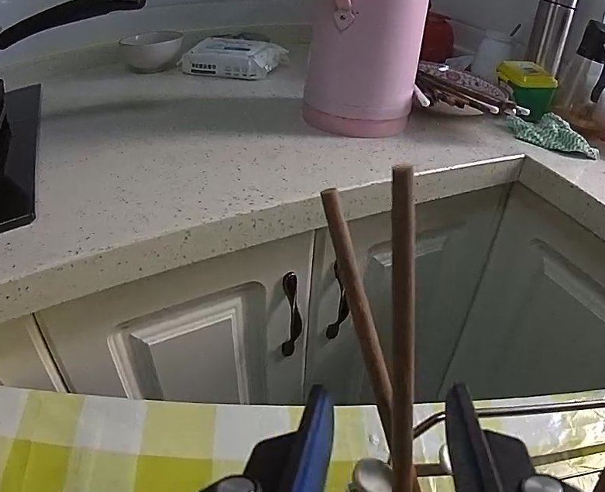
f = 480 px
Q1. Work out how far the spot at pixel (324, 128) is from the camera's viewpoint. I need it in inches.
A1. 22

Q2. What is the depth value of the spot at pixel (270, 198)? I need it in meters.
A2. 0.43

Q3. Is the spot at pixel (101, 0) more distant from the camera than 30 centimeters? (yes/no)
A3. yes

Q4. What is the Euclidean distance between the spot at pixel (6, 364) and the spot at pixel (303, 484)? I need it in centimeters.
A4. 41

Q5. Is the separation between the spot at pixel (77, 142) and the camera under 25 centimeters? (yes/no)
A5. no

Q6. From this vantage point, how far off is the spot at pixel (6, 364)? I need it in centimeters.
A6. 38

